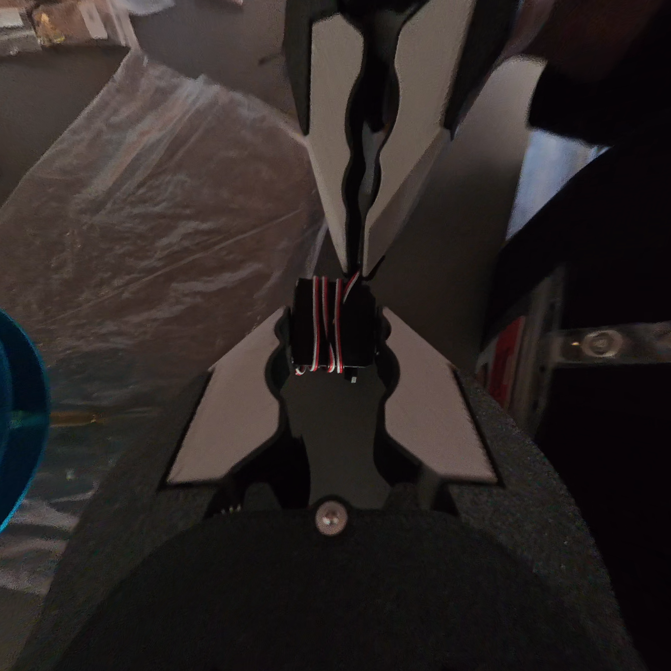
(1) Is the spot at (620, 40) nearer the camera than the spot at (648, 458), or is it the reverse?
Solution: spot at (648, 458)
(2) Distance of the spot at (350, 668) from the lens? Give it in m. Round it.
Solution: 0.04
(3) I want to know how far the spot at (320, 31) is from the small black servo at (308, 326). Give it in m. Round it.
Solution: 0.12
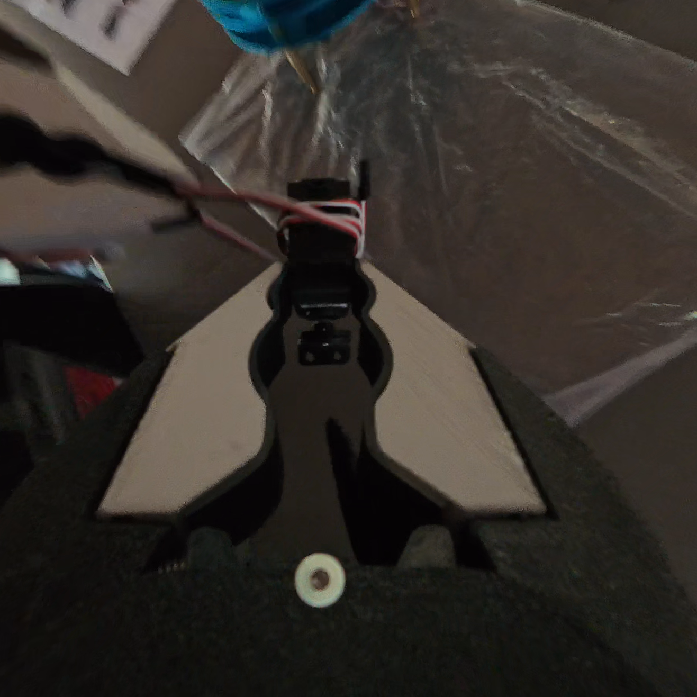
(4) Is the small black servo motor at (323, 233) nearer the camera than the spot at (470, 441), or is it the reverse?
Solution: spot at (470, 441)
(5) Distance of the spot at (87, 116) from the lens? Give it in m. Round it.
Solution: 0.12
(6) I want to know how far the small black servo motor at (323, 233) is from the spot at (409, 500). Give it in m. Round it.
Solution: 0.08
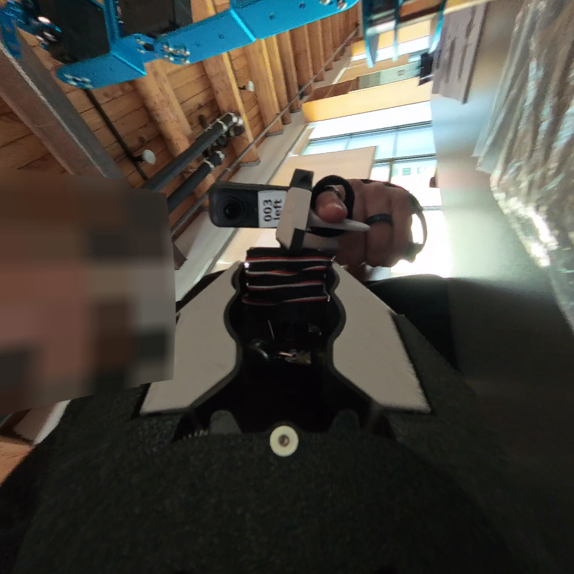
(7) Is the spot at (387, 533) nearer the camera than the ceiling beams at (232, 81), or is it the reverse?
Solution: spot at (387, 533)
(8) Distance of the spot at (540, 256) from the lens? Give it in m. Round it.
Solution: 0.10
(9) I want to know how far the spot at (249, 151) is from the ceiling beams at (232, 81). Give it in m. Round it.
Solution: 0.87
